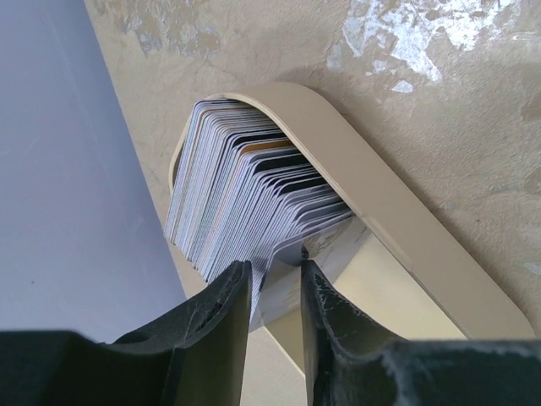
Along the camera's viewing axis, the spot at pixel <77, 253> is 0.32 m out.
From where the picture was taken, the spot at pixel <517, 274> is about 0.14 m away.
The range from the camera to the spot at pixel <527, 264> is 0.14 m.
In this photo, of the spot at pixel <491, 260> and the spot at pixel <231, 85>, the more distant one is the spot at pixel <231, 85>.
